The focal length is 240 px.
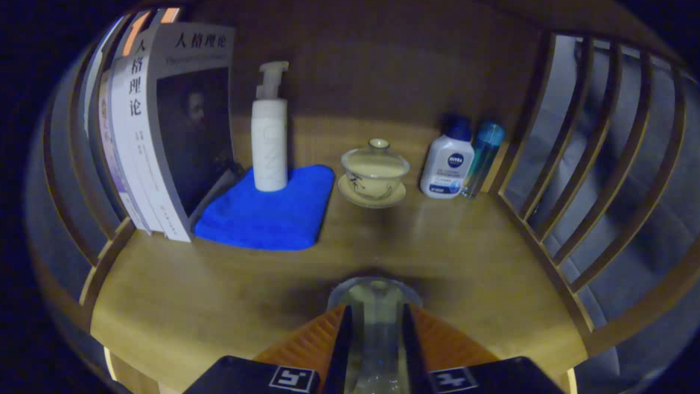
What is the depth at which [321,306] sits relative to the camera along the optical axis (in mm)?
169

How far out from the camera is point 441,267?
0.209m

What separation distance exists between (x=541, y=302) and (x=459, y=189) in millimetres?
206

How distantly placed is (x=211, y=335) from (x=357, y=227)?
19.2cm

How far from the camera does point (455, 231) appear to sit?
25.9cm

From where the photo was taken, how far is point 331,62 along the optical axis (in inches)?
9.67

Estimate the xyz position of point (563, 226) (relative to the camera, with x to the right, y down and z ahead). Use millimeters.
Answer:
(661, 94, 520)

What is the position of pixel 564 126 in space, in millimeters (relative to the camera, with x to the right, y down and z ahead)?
(249, -106, 186)

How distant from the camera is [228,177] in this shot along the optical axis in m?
0.313

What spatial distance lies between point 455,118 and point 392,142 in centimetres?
9.2

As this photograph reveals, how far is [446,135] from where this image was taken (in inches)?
10.75

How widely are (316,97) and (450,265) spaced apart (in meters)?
0.270

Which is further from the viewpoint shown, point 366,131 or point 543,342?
point 366,131

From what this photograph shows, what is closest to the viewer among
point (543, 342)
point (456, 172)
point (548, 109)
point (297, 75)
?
point (543, 342)

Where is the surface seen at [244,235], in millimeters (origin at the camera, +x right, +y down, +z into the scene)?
(-104, 41, 215)

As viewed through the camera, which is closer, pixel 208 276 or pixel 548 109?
pixel 208 276

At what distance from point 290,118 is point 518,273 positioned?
0.347 meters

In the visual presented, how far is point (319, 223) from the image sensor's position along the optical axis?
0.825ft

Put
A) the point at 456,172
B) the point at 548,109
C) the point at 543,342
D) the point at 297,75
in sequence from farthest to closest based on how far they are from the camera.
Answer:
the point at 548,109, the point at 456,172, the point at 297,75, the point at 543,342

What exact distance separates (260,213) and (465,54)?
12.96 inches

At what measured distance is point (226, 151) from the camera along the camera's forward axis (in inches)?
11.88

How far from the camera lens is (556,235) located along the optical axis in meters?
0.540

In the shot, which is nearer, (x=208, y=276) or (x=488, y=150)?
(x=208, y=276)
